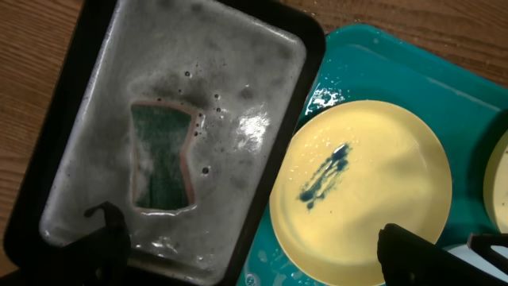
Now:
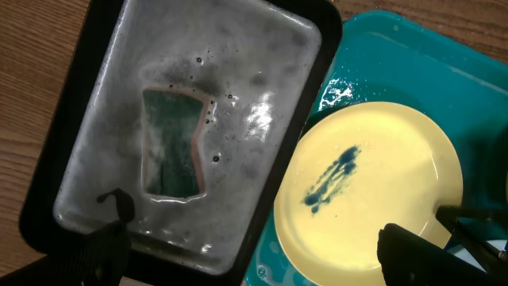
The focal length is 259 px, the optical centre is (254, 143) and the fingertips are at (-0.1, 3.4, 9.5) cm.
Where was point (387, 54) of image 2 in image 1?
[369, 65]
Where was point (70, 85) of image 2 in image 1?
[57, 100]
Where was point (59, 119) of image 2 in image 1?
[46, 134]
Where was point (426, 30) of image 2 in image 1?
[404, 43]
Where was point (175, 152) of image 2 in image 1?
[164, 165]
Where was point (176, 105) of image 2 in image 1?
[164, 118]
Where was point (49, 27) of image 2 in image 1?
[31, 40]
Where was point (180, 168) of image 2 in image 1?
[169, 181]
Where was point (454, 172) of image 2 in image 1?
[442, 169]
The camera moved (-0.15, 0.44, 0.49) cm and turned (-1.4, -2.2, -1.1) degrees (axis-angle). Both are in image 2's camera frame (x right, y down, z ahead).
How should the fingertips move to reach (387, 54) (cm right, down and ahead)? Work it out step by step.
Same point in image 1: (369, 65)
Lens distortion: small
Corrected for the turn = (369, 65) rotated by (1.4, 2.2, 1.1) degrees = (384, 59)
Disparity in y = 59 - 54 = 5 px, too small to triangulate
Depth: about 25.4 cm
Right of the camera: about 13.2 cm
Down from the camera: about -8.9 cm
Offset = (right, down, depth) - fingertips = (13.2, -8.9, 25.4) - (-0.1, 3.4, 9.5) = (13.3, -12.3, 15.9) cm
Between the fingers? no
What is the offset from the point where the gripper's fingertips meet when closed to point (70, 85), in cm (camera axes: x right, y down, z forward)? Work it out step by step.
Same point in image 1: (57, 100)
Lens distortion: small
Corrected for the turn = (57, 100) rotated by (1.4, 2.2, 1.1) degrees = (72, 91)
Disparity in y = 91 - 85 = 6 px, too small to triangulate
Depth: about 21.5 cm
Right of the camera: about -15.5 cm
Down from the camera: about -4.9 cm
Offset = (right, down, depth) - fingertips = (-15.5, -4.9, 21.5) - (-0.1, 3.4, 9.5) = (-15.4, -8.3, 12.0) cm
Between the fingers? no
